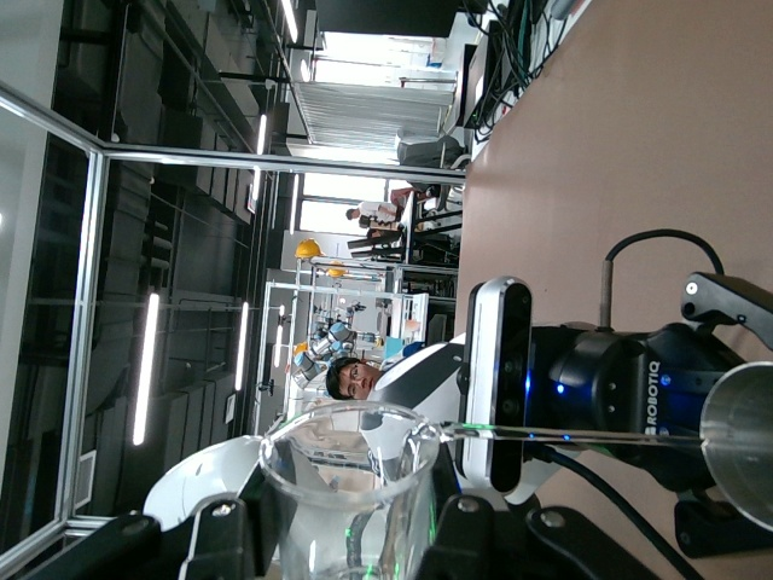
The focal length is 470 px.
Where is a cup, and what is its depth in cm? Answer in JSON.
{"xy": [347, 465], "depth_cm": 15.9}
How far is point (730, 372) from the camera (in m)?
0.171
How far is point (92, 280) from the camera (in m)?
1.400
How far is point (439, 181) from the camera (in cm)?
147.7
